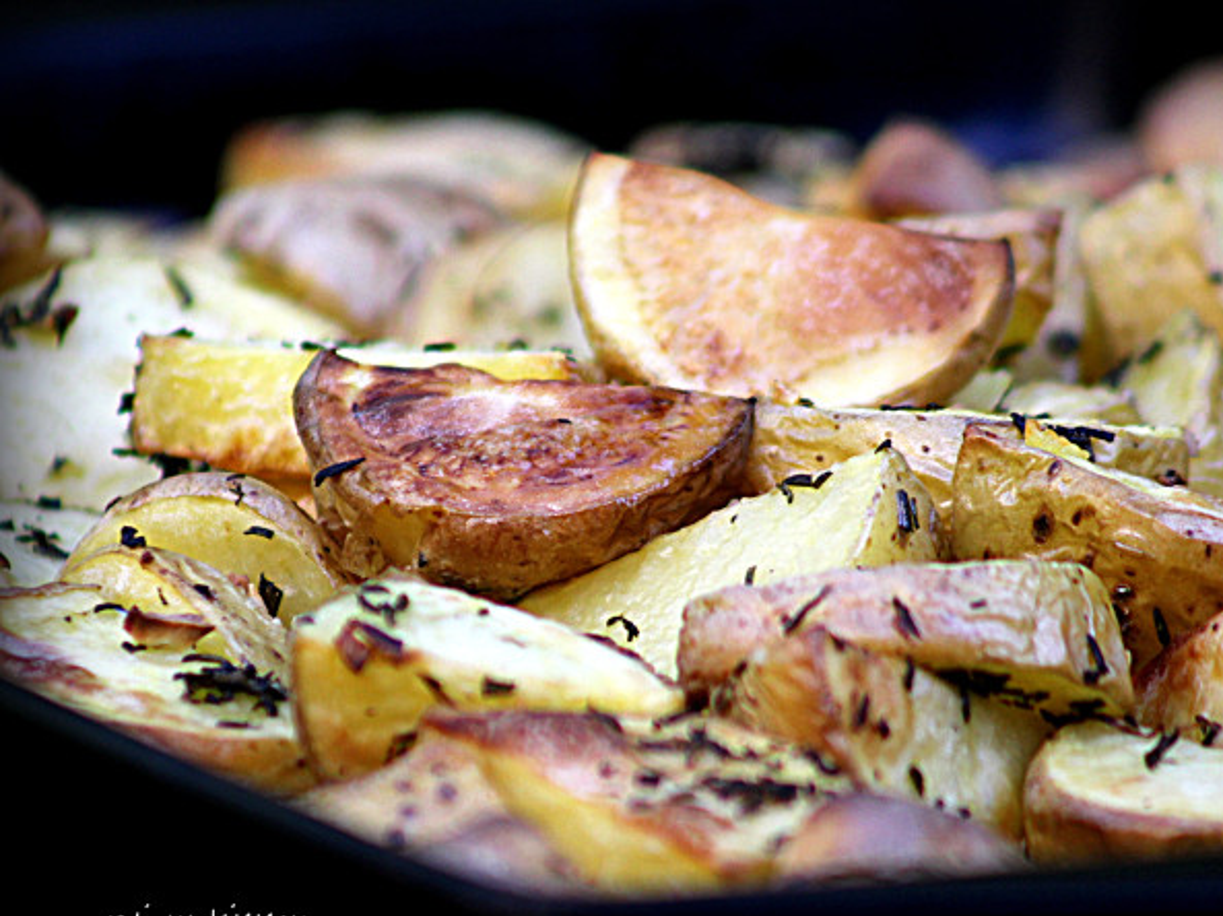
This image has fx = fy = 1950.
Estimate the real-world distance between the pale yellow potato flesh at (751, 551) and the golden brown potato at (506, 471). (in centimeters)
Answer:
2.9
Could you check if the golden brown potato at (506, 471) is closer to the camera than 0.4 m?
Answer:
Yes.
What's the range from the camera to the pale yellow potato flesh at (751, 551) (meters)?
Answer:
0.214
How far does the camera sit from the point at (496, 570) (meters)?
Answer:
0.213
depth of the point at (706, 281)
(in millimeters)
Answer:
260
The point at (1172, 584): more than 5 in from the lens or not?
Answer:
Yes.
